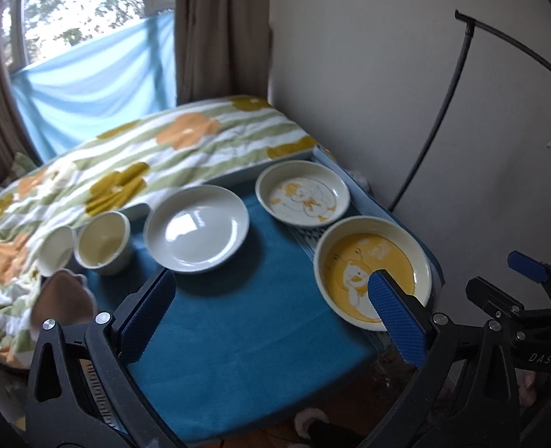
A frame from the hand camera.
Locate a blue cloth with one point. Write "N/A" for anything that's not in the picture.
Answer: x=236, y=334
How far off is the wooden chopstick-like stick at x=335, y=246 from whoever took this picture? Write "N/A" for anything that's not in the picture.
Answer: N/A
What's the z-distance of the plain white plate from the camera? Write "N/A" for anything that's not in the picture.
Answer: 39.2 cm
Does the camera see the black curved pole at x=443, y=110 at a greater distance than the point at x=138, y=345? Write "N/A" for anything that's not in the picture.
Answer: yes
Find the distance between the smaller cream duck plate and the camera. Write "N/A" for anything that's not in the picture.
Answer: 45.8 cm
